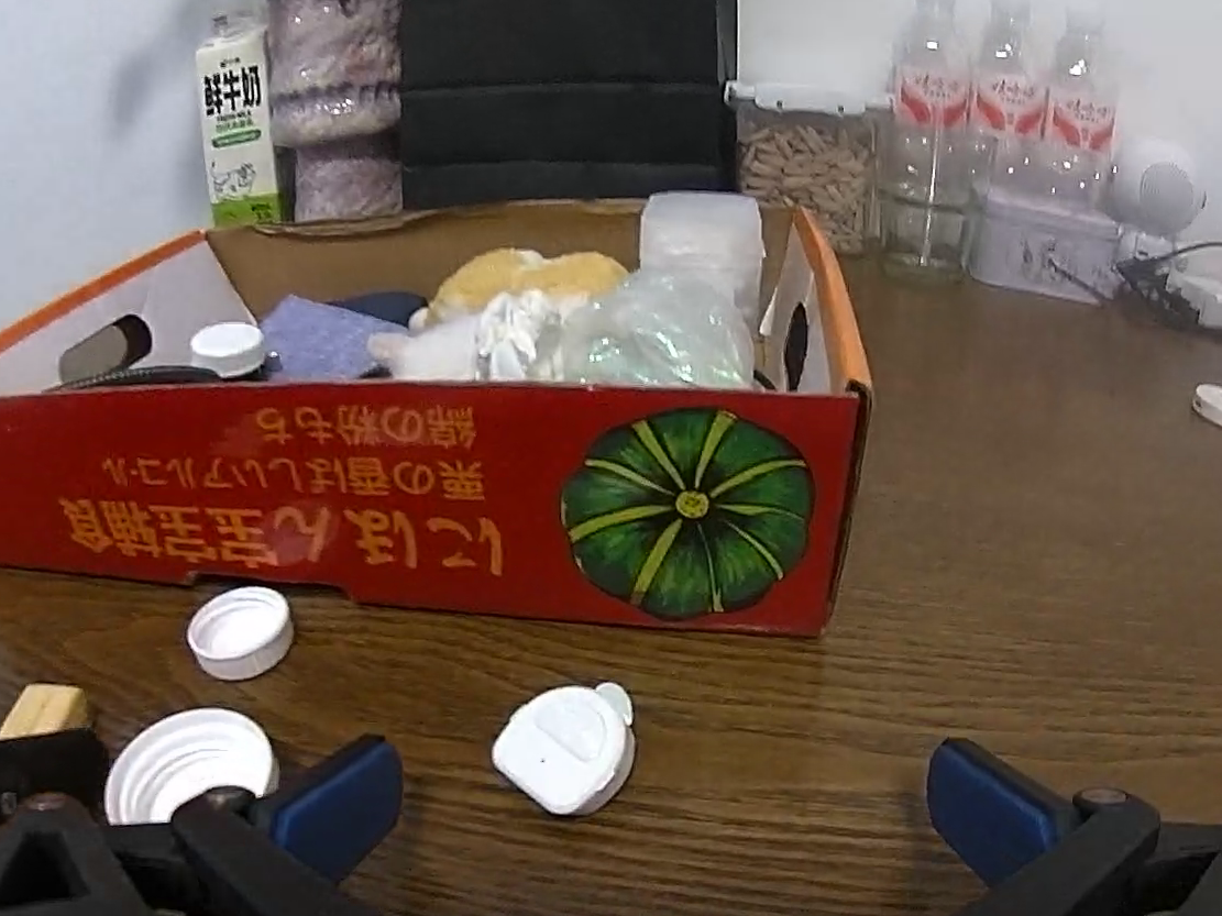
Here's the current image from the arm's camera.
Which way should a virtual pan shift the view, right or left, so that the white plastic lid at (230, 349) drifts toward the centre? -> Left
If you counted objects on each side of the photo's vertical midline, which side's count, right or left, would include the white plastic lid? -> Left
With a depth crop keeping only points closer than some threshold, which of the white plastic lid or the white flip-top cap at (567, 746) could be kept while the other is removed? -> The white flip-top cap
Of the statements the white plastic lid is nearer or the white flip-top cap at (567, 746) is nearer, regarding closeness to the lens, which one holds? -> The white flip-top cap is nearer
